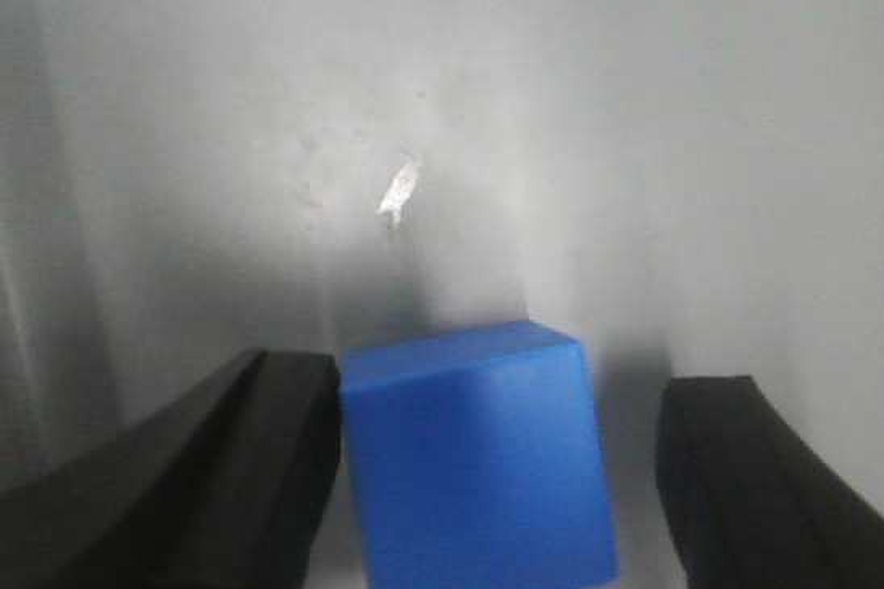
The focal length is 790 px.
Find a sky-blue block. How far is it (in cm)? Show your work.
Location: (481, 496)
Edge pixels: (355, 495), (601, 454)
Apparent size = √((601 - 355)² + (495 - 454)²) = 249 px
Actual size ≈ 3.5 cm
Distance = focal length × actual size / apparent size = 790 × 3.5 / 249 = 11.1 cm
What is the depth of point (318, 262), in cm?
14.1
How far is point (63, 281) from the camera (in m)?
0.132
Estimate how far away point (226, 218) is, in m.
0.138
